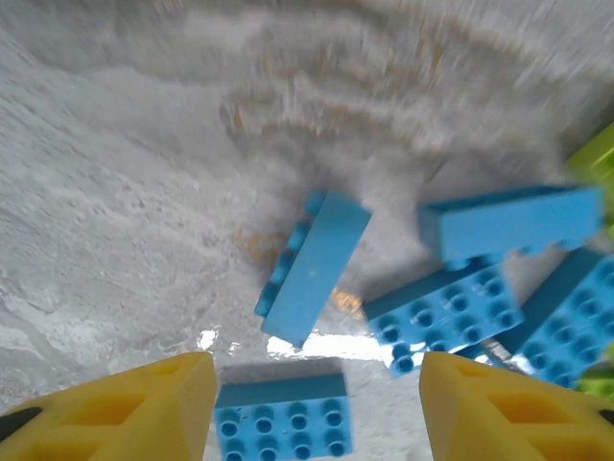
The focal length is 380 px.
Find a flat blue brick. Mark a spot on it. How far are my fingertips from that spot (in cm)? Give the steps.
Where the fingertips would meet: pixel (317, 372), depth ≈ 9.3 cm
Flat blue brick: pixel (280, 419), depth ≈ 17.4 cm
Ahead = object depth - fingertip depth = 17.4 - 9.3 = 8.1 cm
Right of the fingertips ≈ -1.6 cm
Down from the fingertips ≈ 5.3 cm
Distance = √(ahead² + right² + down²) = √(8.1² + (-1.6)² + 5.3²) = 9.8 cm
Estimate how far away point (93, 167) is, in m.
0.172
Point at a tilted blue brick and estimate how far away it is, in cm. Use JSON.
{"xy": [315, 269], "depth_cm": 15.0}
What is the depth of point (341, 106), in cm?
16.8
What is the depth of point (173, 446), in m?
0.069
